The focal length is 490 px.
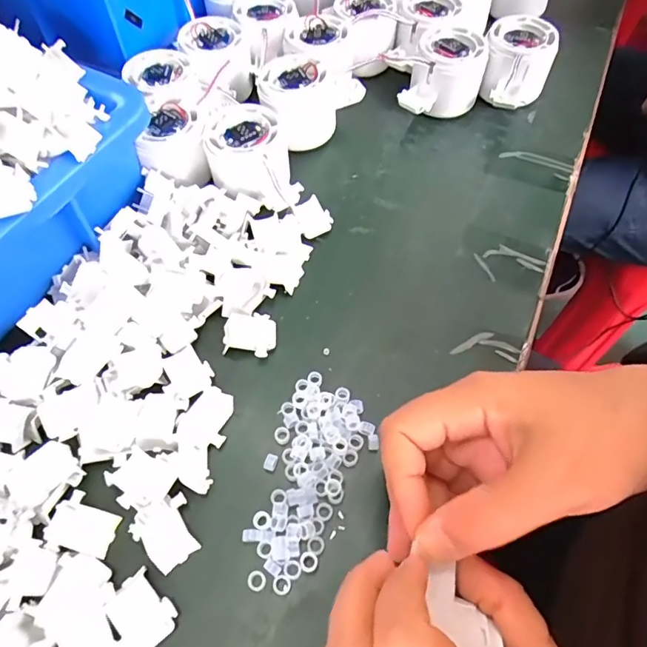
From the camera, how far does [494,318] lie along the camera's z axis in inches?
12.59

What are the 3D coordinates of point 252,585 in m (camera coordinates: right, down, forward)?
(-0.035, 0.129, 0.241)

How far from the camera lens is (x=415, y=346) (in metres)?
0.310

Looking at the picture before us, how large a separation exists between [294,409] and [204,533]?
0.265 feet

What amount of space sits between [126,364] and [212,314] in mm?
61

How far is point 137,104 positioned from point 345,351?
8.05 inches

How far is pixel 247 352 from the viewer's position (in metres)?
0.306

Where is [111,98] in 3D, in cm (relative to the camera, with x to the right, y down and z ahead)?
(-13.3, -14.1, 30.7)

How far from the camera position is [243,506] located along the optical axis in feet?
0.851

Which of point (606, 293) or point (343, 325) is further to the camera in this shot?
point (606, 293)

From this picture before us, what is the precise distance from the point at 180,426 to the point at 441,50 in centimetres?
34.7

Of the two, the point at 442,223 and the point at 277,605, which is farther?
the point at 442,223

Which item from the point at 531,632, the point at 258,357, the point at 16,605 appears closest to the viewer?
the point at 531,632

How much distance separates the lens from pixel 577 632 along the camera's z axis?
0.968 ft

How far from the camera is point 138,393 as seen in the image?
285mm

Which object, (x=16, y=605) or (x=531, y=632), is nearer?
(x=531, y=632)

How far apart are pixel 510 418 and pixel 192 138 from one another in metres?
0.278

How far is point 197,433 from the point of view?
278 mm

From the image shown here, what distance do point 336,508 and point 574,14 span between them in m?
0.812

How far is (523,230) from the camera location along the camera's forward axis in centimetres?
35.8

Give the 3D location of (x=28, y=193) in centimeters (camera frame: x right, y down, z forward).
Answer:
(-15.4, -6.8, 25.5)

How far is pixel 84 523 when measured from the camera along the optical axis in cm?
25.5

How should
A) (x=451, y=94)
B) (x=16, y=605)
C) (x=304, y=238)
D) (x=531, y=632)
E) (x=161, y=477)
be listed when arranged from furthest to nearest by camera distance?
(x=451, y=94)
(x=304, y=238)
(x=161, y=477)
(x=16, y=605)
(x=531, y=632)
